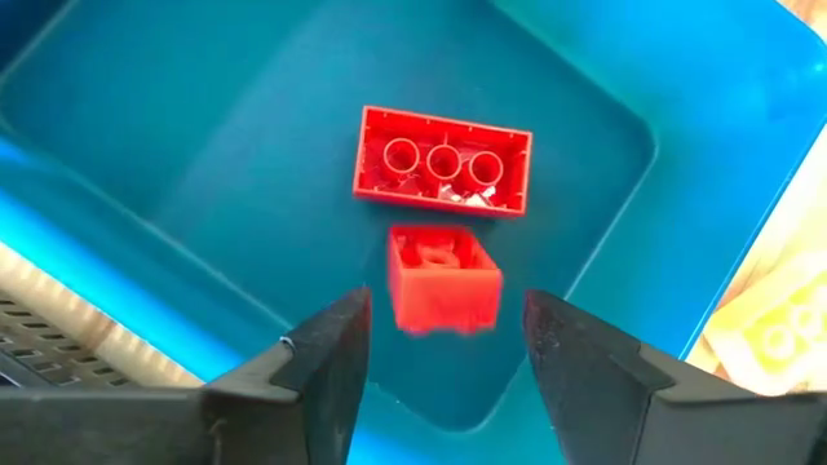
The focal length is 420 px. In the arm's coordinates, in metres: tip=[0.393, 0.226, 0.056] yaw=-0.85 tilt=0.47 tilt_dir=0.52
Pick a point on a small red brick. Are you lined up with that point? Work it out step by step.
Small red brick: at (443, 279)
Going straight down, the gripper lands at: (443, 306)
Gap right in the picture: about -0.001 m
Gap up in the picture: about 0.008 m
Picture right, in the arm's axes = (cos(yaw), sin(yaw)) = (cos(-0.85), sin(-0.85)) = (0.660, -0.751)
Picture up, in the arm's axes = (-sin(yaw), cos(yaw)) = (0.751, 0.660)
Move = gap right * picture right + gap up * picture up = -0.001 * (0.660, -0.751) + 0.008 * (0.751, 0.660) = (0.005, 0.006) m
Goal = tip + move = (0.393, 0.226) + (0.005, 0.006) = (0.398, 0.232) m
Distance to move = sqrt(0.005^2 + 0.006^2) = 0.008 m
Lined up (within 0.02 m)? 0.008 < 0.02, so yes
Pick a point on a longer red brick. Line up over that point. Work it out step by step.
Longer red brick: at (443, 163)
Going straight down, the gripper lands at: (443, 306)
Gap right in the picture: about 0.005 m
Gap up in the picture: about 0.053 m
Picture right, in the arm's axes = (cos(yaw), sin(yaw)) = (cos(-0.85), sin(-0.85)) = (0.660, -0.751)
Picture up, in the arm's axes = (-sin(yaw), cos(yaw)) = (0.751, 0.660)
Move = gap right * picture right + gap up * picture up = 0.005 * (0.660, -0.751) + 0.053 * (0.751, 0.660) = (0.043, 0.031) m
Goal = tip + move = (0.393, 0.226) + (0.043, 0.031) = (0.436, 0.257) m
Distance to move = sqrt(0.043^2 + 0.031^2) = 0.053 m
Lined up already (within 0.02 m)? 0.053 >= 0.02, so no
